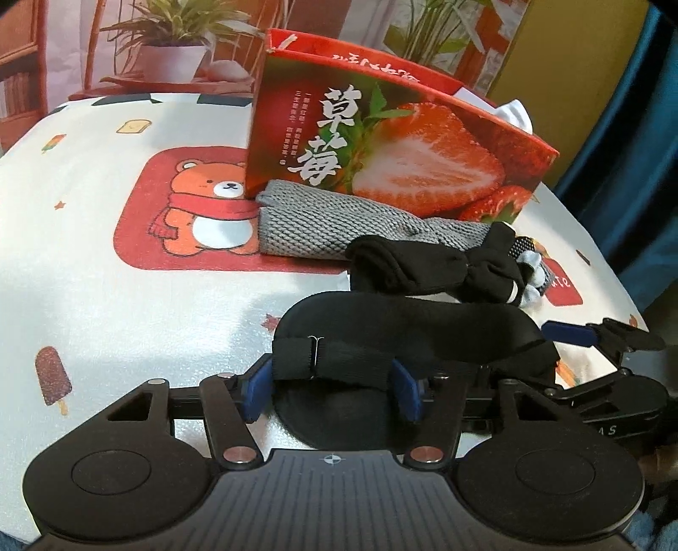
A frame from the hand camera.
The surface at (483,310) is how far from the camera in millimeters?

178 mm

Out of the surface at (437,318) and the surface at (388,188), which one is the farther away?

the surface at (388,188)

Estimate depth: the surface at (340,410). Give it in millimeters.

140 mm

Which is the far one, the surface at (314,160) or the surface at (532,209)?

the surface at (532,209)

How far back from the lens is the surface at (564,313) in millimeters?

269 mm

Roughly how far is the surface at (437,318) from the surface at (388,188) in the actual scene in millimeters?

134 mm

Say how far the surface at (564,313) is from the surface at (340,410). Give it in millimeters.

275 mm

